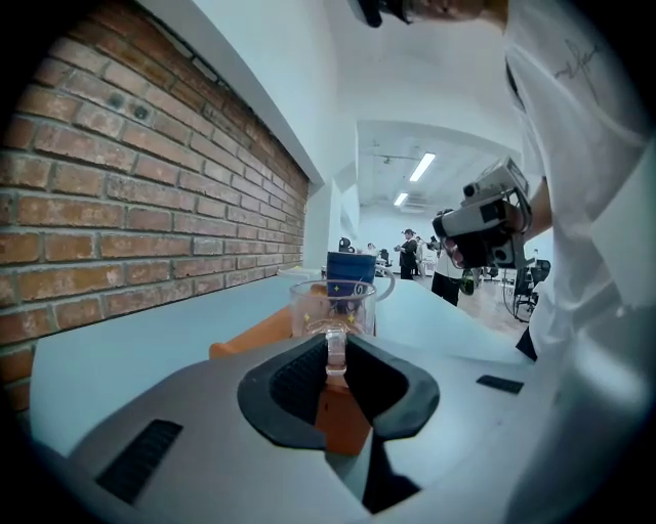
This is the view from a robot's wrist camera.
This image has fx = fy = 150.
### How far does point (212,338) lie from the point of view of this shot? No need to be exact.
~0.2 meters

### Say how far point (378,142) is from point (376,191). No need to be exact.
~2.1 meters

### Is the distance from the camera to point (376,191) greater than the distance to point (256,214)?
Yes

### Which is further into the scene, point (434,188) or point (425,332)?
Point (434,188)

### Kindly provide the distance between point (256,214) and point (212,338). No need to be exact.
~0.5 meters

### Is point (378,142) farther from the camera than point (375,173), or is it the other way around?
Point (375,173)

